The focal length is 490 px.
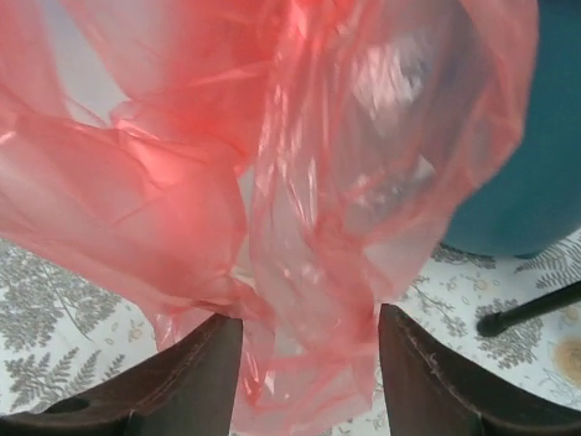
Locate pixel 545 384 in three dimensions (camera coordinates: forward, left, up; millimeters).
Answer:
(368, -204, -133)

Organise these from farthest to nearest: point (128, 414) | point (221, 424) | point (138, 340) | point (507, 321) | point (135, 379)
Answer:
point (138, 340) → point (507, 321) → point (221, 424) → point (135, 379) → point (128, 414)

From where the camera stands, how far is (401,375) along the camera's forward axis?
0.107 metres

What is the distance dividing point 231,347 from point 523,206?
272 mm

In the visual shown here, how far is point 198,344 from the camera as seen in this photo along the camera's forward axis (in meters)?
0.107

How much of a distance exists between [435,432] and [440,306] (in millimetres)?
345

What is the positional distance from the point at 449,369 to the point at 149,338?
0.337m

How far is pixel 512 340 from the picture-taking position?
38.8 centimetres

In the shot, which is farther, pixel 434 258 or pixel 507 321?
pixel 434 258

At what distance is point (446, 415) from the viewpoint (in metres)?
0.071

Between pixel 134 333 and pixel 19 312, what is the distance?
97mm

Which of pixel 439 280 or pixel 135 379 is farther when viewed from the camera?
pixel 439 280

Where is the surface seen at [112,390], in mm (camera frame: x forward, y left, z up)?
(82, 31, -30)

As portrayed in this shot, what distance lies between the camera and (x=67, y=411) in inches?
2.80

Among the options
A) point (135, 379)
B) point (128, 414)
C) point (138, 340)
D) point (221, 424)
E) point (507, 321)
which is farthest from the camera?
point (138, 340)

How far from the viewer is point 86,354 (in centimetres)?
38.0

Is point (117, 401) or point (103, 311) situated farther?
point (103, 311)

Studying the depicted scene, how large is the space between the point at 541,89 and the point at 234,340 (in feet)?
0.679

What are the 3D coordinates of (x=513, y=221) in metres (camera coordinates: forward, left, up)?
(0.348, -0.163, -0.002)

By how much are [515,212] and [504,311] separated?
10.8cm

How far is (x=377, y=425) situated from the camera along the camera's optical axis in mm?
352

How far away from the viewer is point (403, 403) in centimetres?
10.5

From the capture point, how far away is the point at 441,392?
0.079 metres
